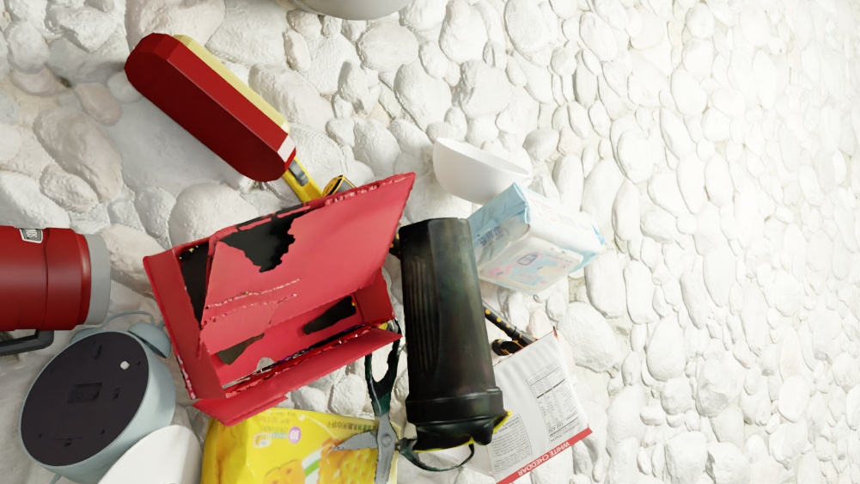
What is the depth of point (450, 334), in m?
0.723
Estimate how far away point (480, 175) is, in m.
0.884
